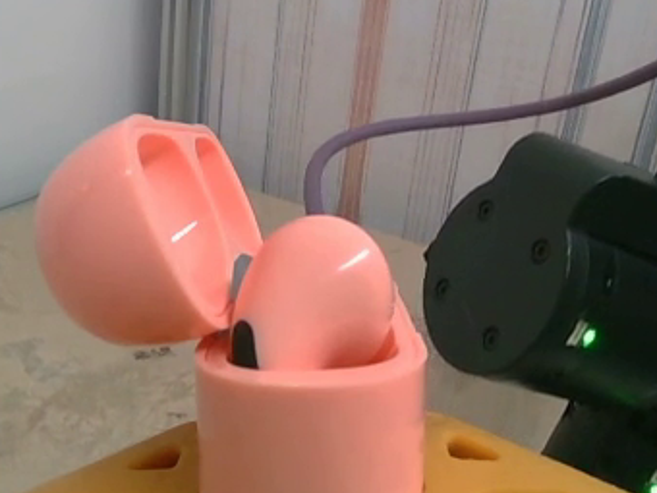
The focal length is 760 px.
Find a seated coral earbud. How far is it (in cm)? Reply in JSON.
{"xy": [317, 296], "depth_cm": 6.6}
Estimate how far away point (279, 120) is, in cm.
91.2
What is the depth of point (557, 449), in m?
0.26
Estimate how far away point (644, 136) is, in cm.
70.7
